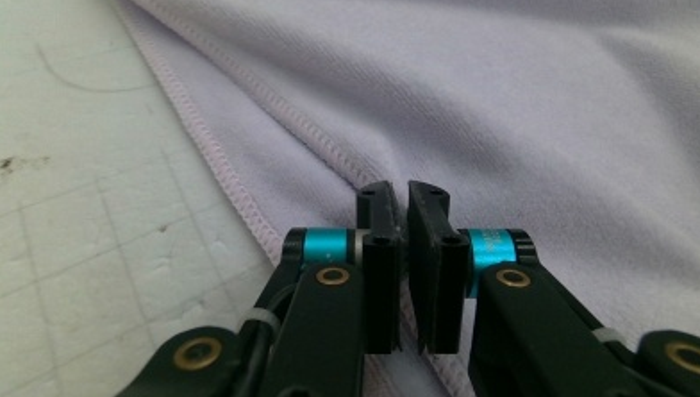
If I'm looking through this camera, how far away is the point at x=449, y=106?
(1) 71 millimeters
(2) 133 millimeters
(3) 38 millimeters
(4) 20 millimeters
(2) 133 millimeters
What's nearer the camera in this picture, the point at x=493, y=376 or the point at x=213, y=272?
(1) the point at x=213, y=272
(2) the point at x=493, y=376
(2) the point at x=493, y=376
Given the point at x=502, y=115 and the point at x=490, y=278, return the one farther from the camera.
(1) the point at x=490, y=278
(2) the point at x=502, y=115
(2) the point at x=502, y=115
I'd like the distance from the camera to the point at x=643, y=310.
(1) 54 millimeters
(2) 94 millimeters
(2) 94 millimeters
